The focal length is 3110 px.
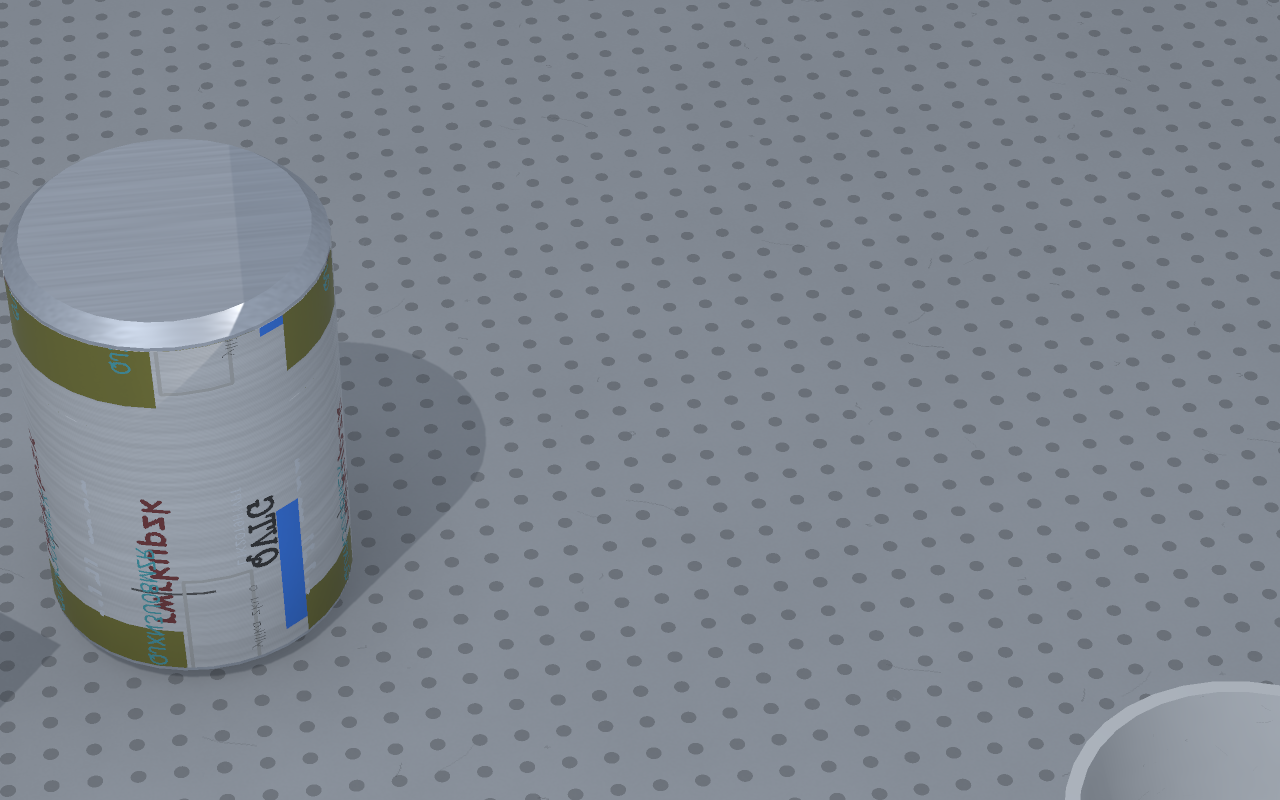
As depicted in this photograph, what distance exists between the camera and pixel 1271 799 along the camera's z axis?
653 mm

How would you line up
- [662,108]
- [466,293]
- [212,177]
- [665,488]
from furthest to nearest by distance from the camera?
[662,108] → [466,293] → [665,488] → [212,177]

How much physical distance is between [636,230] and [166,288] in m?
0.220

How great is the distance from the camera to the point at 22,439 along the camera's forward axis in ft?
2.657

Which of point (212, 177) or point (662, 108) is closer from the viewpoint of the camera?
point (212, 177)

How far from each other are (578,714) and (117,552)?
4.54 inches

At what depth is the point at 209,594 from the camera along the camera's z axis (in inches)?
28.66

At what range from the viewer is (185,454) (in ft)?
2.289

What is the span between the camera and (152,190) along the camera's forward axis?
71.1 cm

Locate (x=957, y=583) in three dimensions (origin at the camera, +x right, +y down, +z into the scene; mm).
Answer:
(79, 46, 775)

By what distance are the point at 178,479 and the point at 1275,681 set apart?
26.7 centimetres

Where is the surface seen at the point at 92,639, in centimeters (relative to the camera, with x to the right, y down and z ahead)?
(-13.2, 5.8, 74.9)

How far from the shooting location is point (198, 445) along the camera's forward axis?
2.286 feet

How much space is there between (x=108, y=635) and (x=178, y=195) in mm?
110

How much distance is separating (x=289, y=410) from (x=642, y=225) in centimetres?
19.9

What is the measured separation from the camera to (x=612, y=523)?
790 millimetres

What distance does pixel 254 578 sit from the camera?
73.0 centimetres

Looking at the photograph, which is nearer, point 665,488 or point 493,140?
point 665,488

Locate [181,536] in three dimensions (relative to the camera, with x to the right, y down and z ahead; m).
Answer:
(-0.105, 0.031, 0.715)

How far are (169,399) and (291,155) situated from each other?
22.7 centimetres

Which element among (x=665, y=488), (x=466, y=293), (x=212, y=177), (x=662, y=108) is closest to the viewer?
(x=212, y=177)

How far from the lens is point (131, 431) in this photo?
69.3 centimetres
